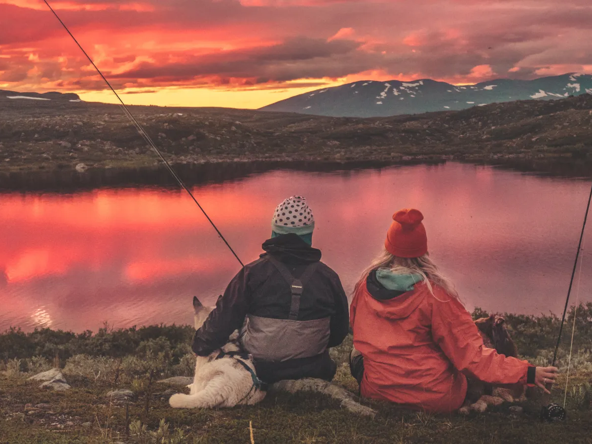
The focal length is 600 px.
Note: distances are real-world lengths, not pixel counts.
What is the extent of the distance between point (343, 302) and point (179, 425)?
65.6 inches

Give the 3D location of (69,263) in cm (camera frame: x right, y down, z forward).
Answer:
(-925, 171, 2502)

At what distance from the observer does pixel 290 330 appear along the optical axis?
16.6 feet

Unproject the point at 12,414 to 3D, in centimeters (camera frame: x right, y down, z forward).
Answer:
(-235, 160, 508)

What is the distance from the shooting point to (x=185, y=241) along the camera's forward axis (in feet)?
93.7

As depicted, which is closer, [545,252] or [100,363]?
[100,363]

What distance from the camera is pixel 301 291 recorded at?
193 inches

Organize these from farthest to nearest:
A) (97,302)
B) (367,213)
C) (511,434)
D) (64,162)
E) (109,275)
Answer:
(64,162), (367,213), (109,275), (97,302), (511,434)

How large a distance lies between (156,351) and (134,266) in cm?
1252

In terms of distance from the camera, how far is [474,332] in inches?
175

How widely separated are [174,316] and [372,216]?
18.5 m

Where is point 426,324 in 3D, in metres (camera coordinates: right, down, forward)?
(0.99, 0.77, 4.50)

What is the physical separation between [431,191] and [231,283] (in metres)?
39.2

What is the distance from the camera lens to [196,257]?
2504cm

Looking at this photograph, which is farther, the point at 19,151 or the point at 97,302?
the point at 19,151

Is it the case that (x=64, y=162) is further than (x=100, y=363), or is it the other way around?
(x=64, y=162)

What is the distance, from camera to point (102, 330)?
13542mm

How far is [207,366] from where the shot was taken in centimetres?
516

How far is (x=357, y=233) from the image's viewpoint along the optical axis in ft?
95.6

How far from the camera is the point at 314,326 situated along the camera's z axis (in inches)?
201

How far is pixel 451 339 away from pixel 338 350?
6787 millimetres

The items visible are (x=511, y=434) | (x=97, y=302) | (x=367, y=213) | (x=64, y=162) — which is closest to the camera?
(x=511, y=434)

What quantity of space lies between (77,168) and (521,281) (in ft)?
175
